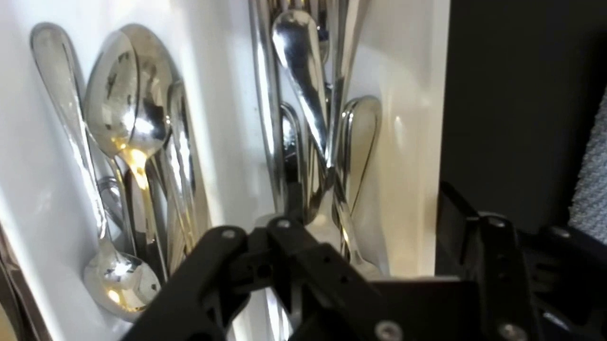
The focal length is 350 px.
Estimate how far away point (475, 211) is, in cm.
13.3
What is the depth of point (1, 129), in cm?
15.5
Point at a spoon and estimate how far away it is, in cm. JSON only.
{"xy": [121, 281], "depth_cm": 18.6}
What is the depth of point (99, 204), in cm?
18.1
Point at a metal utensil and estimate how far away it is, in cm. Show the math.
Pixel: (361, 115)
Edge pixels: (348, 204), (363, 96)
Size in pixels = sqrt((363 - 348)**2 + (204 - 96)**2) = 109 px
True size ~ 5.5 cm
Depth = focal length * true size / size in pixels = 350 * 5.5 / 109 = 17.7 cm
